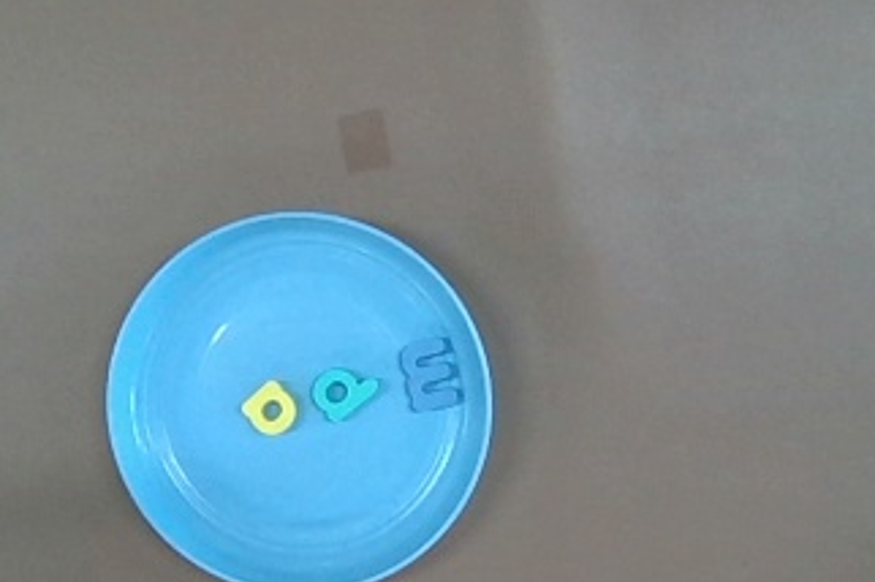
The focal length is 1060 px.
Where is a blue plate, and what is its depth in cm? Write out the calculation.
Pixel: (300, 477)
Edges: (107, 403), (490, 403)
Span in the image = 490 - 107 = 383 px
Actual span ≈ 19.7 cm
Distance = focal length × actual span / span in the image = 1060 × 19.7 / 383 = 54.5 cm
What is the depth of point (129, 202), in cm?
55.7
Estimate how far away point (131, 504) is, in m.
0.572
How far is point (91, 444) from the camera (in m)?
0.569
